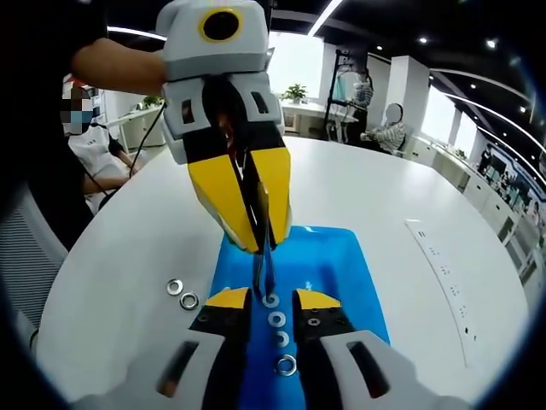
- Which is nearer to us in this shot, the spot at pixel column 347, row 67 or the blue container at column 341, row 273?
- the blue container at column 341, row 273
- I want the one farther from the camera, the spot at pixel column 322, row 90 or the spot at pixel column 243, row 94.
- the spot at pixel column 322, row 90
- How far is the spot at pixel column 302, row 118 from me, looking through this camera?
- 2498 mm
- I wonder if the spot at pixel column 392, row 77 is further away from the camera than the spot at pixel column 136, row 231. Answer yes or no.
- yes
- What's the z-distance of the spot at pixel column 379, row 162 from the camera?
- 524 mm
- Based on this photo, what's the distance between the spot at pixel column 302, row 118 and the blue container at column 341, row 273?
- 2773 mm
